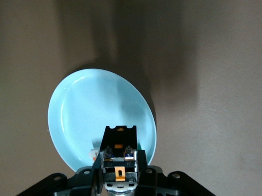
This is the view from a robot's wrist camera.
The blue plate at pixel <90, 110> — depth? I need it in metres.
0.251 metres
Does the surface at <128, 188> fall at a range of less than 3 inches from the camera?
no
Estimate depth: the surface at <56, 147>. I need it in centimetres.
26.9 centimetres
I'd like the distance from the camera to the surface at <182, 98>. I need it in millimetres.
206 millimetres
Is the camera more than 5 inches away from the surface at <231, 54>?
yes
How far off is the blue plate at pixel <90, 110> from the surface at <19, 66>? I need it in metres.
0.164 metres
